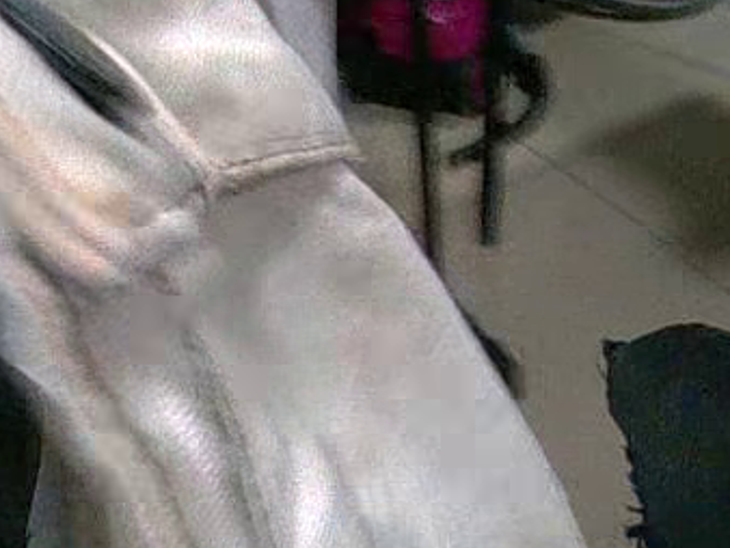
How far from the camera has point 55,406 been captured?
0.096 meters

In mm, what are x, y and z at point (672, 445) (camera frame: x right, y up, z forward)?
(31, -17, 90)

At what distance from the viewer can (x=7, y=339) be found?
9.8cm

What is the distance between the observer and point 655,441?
9.3cm

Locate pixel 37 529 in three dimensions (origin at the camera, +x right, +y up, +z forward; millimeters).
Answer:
(-37, -29, 93)

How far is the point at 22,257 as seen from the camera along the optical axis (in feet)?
0.333

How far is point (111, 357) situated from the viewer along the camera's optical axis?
0.109 metres

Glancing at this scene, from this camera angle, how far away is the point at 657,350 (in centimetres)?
10.3

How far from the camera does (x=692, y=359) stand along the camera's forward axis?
0.096 metres

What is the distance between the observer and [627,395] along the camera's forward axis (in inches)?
4.09

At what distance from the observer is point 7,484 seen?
0.268 ft

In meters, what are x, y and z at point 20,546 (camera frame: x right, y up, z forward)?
(-0.035, -0.028, 0.084)
